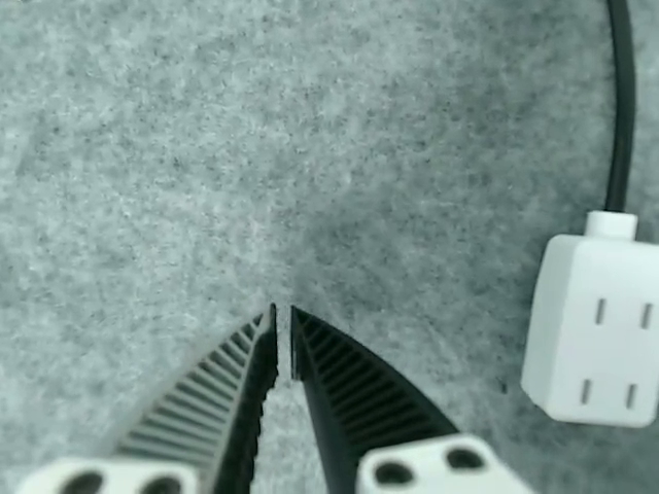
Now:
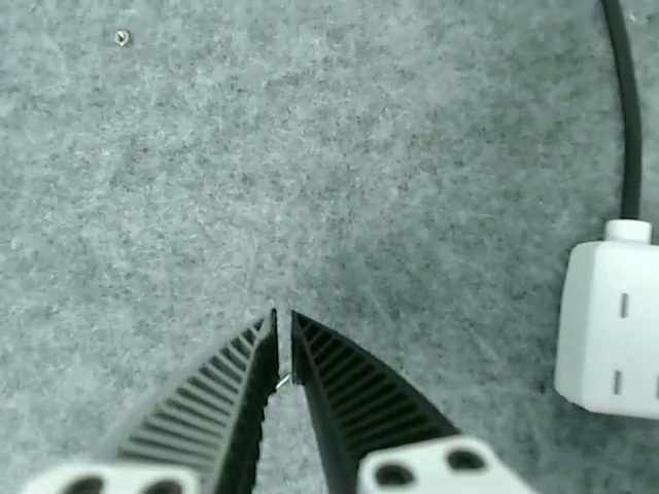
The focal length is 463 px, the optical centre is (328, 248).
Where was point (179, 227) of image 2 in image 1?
[103, 222]
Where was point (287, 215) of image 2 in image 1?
[227, 206]
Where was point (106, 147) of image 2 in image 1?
[10, 128]
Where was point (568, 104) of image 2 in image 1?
[545, 73]
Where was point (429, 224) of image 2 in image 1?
[387, 214]
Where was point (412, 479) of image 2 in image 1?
on the gripper
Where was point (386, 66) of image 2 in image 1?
[337, 26]
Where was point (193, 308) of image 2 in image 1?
[125, 311]
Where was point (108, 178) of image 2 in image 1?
[14, 166]
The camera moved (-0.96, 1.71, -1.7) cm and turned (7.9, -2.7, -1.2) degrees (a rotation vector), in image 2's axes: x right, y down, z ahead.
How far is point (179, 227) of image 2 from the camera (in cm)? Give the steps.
In image 1: (103, 222)
Lens distortion: small
Without the rotation = (103, 222) rotated by (-7.9, 2.7, 1.2) degrees = (129, 281)
Shift in y = 281 - 227 = 54 px
Pixels from centre = 281 - 248 = 33 px
Depth = (focal length × move down - pixels from centre × move ahead) / shift = (463 × 1.71 - 33 × (-1.7)) / 54 = (791.73 - (-56.1)) / 54 = 847.83 / 54 = 15.7 cm
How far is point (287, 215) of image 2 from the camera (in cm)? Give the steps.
In image 1: (227, 206)
Lens distortion: small
Without the rotation = (227, 206) rotated by (-7.9, 2.7, 1.2) degrees = (250, 268)
Shift in y = 268 - 215 = 53 px
Pixels from centre = 268 - 248 = 20 px
Depth = (focal length × move down - pixels from centre × move ahead) / shift = (463 × 1.71 - 20 × (-1.7)) / 53 = (791.73 - (-34)) / 53 = 825.73 / 53 = 15.6 cm
